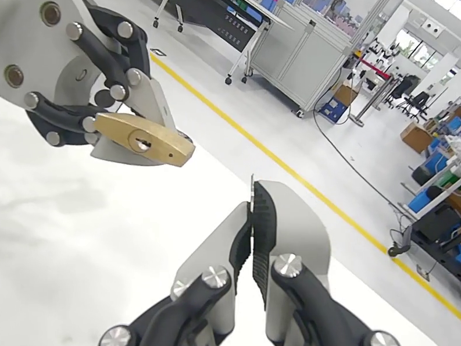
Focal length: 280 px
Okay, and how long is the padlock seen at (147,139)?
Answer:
54 mm
